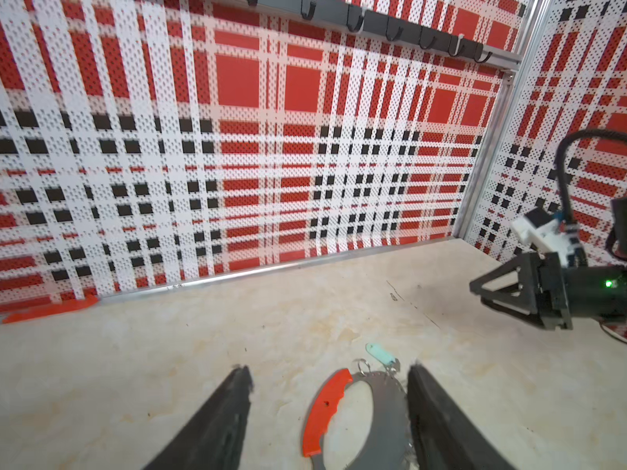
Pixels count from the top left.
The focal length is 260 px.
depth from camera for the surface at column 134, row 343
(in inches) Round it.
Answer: 16 inches from the camera.
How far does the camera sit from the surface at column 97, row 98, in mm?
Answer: Roughly 394 millimetres.
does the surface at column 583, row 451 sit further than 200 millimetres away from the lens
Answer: yep
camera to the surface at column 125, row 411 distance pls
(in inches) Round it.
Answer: 13 inches.
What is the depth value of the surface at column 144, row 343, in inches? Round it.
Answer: Somewhere near 16 inches.
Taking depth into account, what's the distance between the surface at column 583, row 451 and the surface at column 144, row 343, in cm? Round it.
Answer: Looks like 60 centimetres.
